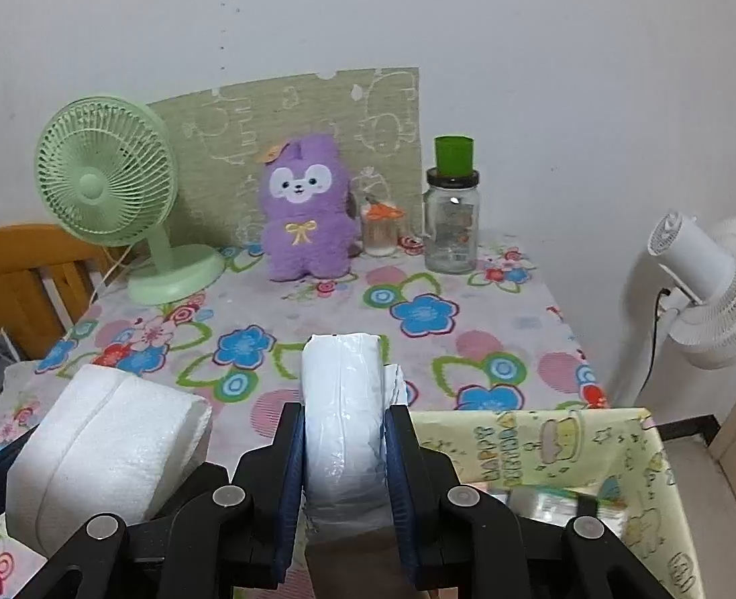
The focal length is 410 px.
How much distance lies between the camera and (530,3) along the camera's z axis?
0.488 m

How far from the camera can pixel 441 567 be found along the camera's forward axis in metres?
0.064

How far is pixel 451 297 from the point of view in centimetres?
53.5

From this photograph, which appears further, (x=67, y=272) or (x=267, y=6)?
(x=67, y=272)

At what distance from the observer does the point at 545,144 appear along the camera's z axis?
2.019ft

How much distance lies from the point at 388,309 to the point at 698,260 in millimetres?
523

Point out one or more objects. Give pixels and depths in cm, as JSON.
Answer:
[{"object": "purple plush toy", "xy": [306, 209], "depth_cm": 56.7}, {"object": "floral table", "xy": [414, 338], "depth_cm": 47.0}, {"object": "plastic-wrapped white pack", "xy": [343, 425], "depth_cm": 11.0}, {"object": "yellow birthday-print box", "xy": [648, 498], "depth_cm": 19.2}]

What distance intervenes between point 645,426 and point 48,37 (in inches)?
39.42

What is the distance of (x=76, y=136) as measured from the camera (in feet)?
1.286

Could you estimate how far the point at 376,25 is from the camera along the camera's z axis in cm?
52.7

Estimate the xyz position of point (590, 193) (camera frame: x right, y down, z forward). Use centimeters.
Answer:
(40.2, -19.2, 65.4)

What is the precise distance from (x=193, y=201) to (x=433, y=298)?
0.458 metres

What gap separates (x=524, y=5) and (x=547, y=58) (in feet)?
0.312

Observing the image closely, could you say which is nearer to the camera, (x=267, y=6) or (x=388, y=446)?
(x=388, y=446)

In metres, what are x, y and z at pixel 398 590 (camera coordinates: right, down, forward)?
(0.009, 0.077, 0.090)

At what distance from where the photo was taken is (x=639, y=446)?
0.219 metres

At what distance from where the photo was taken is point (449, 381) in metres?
0.406

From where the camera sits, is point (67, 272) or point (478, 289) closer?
point (478, 289)
